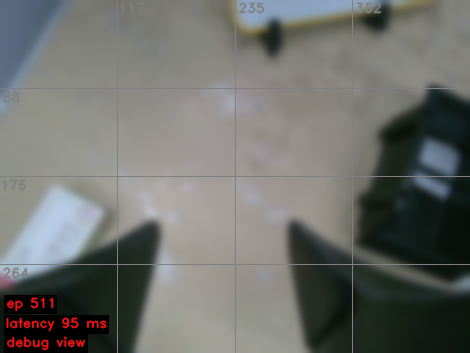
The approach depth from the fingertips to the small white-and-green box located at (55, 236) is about 6.0 cm.
